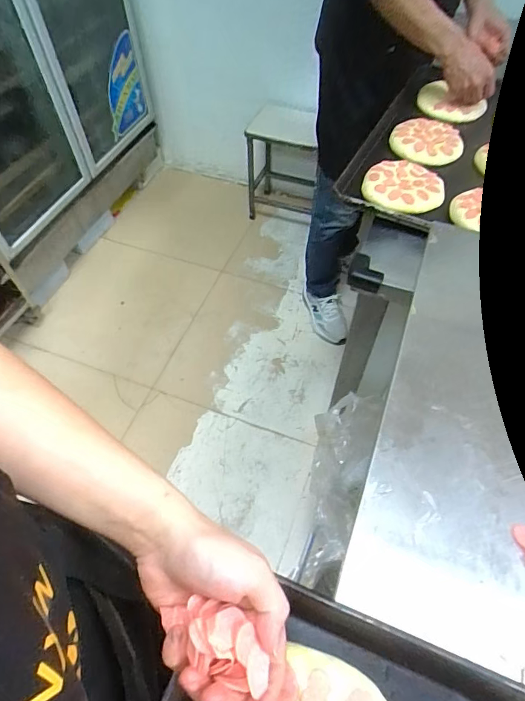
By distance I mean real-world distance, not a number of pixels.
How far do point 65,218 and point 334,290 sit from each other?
1032 millimetres

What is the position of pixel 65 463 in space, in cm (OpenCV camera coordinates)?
(-12.1, 6.9, 26.6)

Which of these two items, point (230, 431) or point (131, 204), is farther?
point (131, 204)

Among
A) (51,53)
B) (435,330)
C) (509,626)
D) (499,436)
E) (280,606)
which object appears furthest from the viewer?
(51,53)

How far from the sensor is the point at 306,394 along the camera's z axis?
1468 mm

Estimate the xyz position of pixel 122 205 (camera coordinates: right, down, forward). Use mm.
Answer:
(-639, -661, 1976)

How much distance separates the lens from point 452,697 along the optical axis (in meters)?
0.33

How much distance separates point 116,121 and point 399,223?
1.42m

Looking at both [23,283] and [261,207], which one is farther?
[261,207]

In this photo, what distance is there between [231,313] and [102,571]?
1334 millimetres

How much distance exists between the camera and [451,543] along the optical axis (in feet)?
1.28

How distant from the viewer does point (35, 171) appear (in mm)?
1466

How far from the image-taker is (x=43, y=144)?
1467 mm

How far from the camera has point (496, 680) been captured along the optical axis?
0.30 m

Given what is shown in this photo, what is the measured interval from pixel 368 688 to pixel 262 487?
99.7 centimetres

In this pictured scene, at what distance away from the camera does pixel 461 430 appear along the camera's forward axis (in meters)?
0.45

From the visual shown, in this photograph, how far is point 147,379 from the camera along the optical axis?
1505mm

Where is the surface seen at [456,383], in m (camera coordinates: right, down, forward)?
(0.217, 0.037, 0.485)

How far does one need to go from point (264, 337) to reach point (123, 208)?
0.95 meters

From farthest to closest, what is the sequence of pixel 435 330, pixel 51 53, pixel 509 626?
1. pixel 51 53
2. pixel 435 330
3. pixel 509 626

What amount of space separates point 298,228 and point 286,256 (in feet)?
0.54

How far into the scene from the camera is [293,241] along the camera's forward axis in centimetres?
191.5

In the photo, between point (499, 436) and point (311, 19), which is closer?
point (499, 436)
